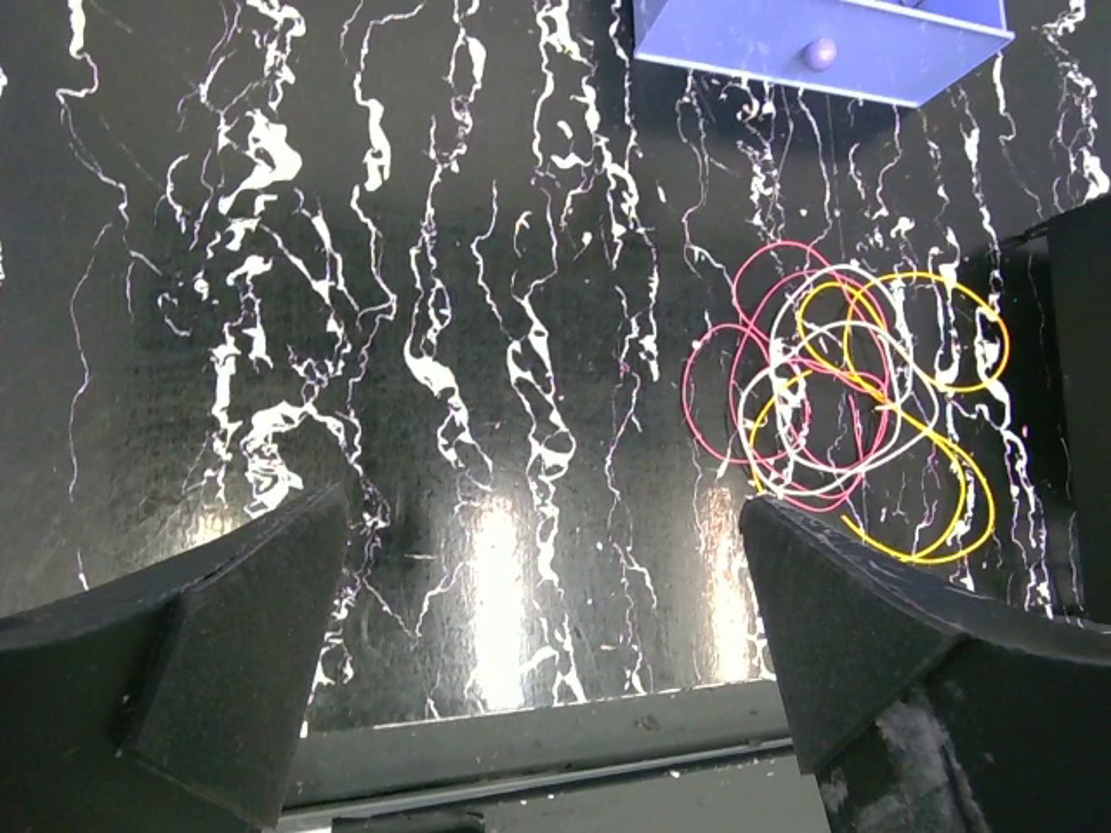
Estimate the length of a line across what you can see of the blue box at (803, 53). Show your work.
Actual span ~ 23.0 cm
Opposite edges: (636, 53), (995, 53)
Apparent span = 995 - 636 = 359 px
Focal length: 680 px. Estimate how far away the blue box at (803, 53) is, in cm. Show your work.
Depth = focal length * actual span / apparent span = 680 * 23.0 / 359 = 43.6 cm
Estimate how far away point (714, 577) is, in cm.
38.8
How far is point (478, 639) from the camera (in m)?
0.345
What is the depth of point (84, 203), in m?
0.319
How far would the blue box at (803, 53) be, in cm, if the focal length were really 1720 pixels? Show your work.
Depth = focal length * actual span / apparent span = 1720 * 23.0 / 359 = 110.2 cm
